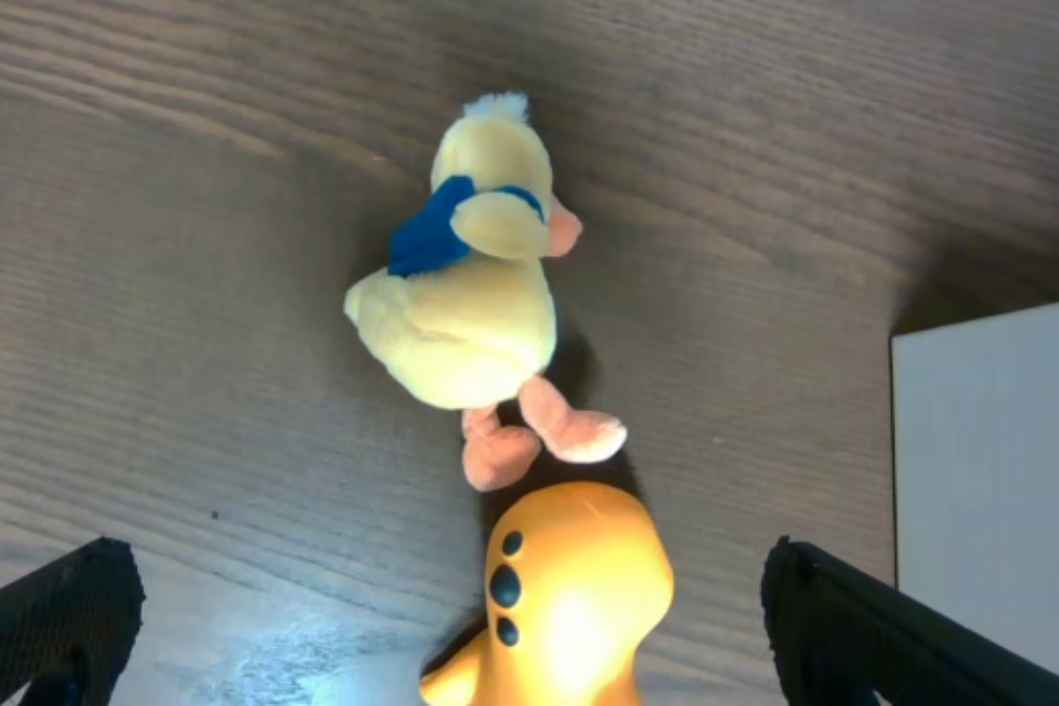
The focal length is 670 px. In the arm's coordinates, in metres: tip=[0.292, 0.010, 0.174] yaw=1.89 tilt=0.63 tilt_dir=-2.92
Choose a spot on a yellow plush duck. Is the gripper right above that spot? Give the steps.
Yellow plush duck: pixel (450, 310)
Spot straight below the gripper: (407, 500)
Offset right in the image ≈ 0.012 m
Offset up in the image ≈ 0.067 m
Image right, in the arm's axes = (cos(yaw), sin(yaw)) = (cos(1.89), sin(1.89)) = (-0.314, 0.949)
Image up, in the arm's axes = (-sin(yaw), cos(yaw)) = (-0.949, -0.314)
Move = offset right × image right + offset up × image up = 0.012 × (-0.314, 0.949) + 0.067 × (-0.949, -0.314) = (-0.067, -0.010) m
Goal = tip + move = (0.292, 0.010) + (-0.067, -0.010) = (0.225, 0.000) m
Distance to move = √((-0.067)² + (-0.010)²) = 0.068 m
Lined up (within 0.02 m)? 0.068 ≥ 0.02, so no
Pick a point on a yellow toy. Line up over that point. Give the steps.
Yellow toy: pixel (577, 569)
Spot straight below the gripper: (407, 500)
Offset right in the image ≈ 0.055 m
Offset up in the image ≈ -0.018 m
Image right, in the arm's axes = (cos(yaw), sin(yaw)) = (cos(1.89), sin(1.89)) = (-0.314, 0.949)
Image up, in the arm's axes = (-sin(yaw), cos(yaw)) = (-0.949, -0.314)
Move = offset right × image right + offset up × image up = 0.055 × (-0.314, 0.949) + (-0.018) × (-0.949, -0.314) = (0.000, 0.058) m
Goal = tip + move = (0.292, 0.010) + (0.000, 0.058) = (0.292, 0.068) m
Distance to move = √(0.000² + 0.058²) = 0.058 m
Already lined up (within 0.02 m)? 0.058 ≥ 0.02, so no
